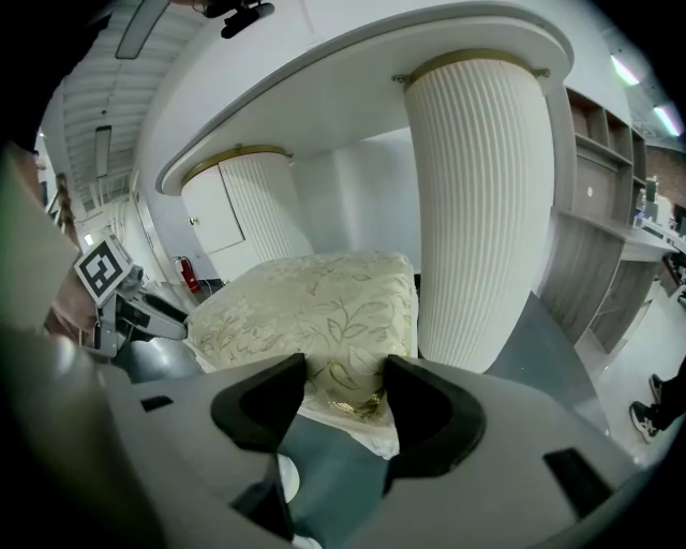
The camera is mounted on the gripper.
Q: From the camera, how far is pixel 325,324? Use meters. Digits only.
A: 0.130
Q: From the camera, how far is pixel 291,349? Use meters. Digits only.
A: 0.118
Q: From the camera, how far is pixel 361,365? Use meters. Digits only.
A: 0.106
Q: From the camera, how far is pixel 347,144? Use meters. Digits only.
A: 0.534
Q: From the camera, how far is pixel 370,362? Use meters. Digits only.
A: 0.105
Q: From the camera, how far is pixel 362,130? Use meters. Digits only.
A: 0.413
